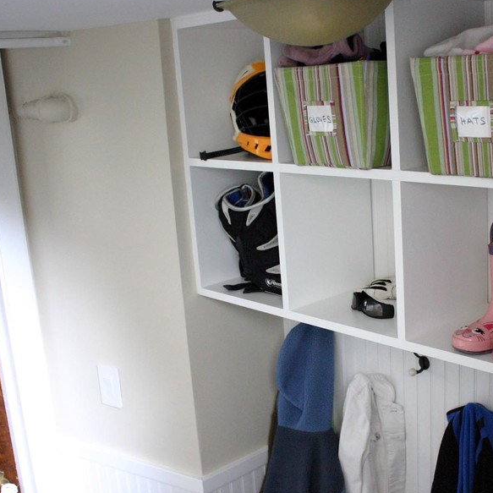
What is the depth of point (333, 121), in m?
1.66
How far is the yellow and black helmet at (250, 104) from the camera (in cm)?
197.9
